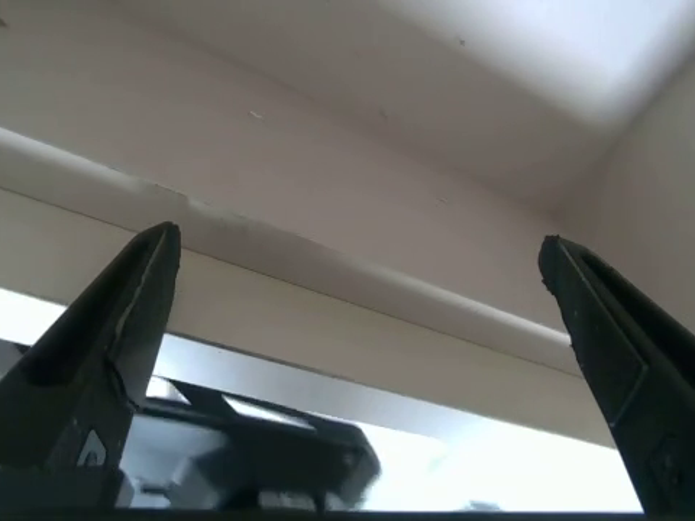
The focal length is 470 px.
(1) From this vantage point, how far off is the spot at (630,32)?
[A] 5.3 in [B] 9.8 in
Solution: B
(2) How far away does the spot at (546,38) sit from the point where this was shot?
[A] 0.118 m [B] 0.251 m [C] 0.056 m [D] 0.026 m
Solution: B
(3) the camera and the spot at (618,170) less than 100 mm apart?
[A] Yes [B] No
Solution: B
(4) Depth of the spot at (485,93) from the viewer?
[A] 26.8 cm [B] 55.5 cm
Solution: A
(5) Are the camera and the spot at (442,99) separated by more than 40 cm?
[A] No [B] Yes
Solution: A
